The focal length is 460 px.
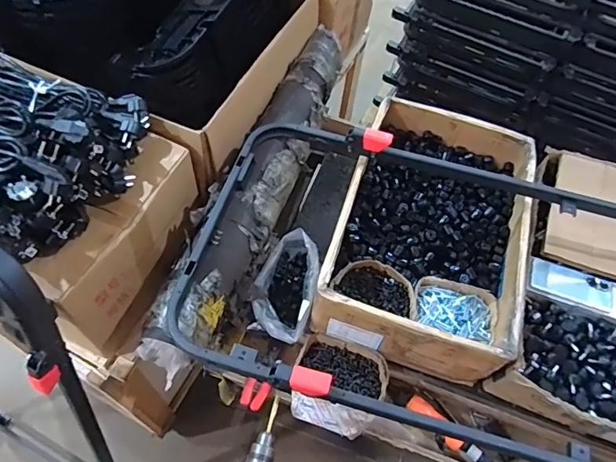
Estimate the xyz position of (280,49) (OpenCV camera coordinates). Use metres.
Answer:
(-0.062, -0.403, 1.033)

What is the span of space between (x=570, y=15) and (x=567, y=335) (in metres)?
0.98

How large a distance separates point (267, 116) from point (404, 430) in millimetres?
694

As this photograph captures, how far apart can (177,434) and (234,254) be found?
0.86 meters

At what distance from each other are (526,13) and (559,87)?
304 millimetres

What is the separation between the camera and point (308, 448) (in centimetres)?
145.7

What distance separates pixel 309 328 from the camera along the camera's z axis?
91.9cm

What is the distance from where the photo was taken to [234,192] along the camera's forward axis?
0.86m

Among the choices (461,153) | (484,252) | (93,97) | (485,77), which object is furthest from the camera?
(485,77)

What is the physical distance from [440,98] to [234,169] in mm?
1218

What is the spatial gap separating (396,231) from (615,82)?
1.03 meters

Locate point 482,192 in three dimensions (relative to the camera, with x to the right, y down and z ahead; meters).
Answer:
(0.404, -0.088, 1.072)

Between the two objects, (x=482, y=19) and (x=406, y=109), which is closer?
(x=406, y=109)

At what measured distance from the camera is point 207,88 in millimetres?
938

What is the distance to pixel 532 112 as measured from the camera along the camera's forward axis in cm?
168.7

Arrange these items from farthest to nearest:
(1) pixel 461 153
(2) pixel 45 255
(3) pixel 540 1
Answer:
(3) pixel 540 1 > (1) pixel 461 153 > (2) pixel 45 255

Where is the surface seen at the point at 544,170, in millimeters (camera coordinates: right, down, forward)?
(544, -138, 1066)

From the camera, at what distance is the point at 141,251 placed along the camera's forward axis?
826mm

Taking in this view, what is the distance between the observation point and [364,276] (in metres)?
0.94

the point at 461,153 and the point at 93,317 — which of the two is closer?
the point at 93,317

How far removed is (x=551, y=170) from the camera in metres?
1.07

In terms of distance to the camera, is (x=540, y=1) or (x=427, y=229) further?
(x=540, y=1)

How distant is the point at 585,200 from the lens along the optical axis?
897mm
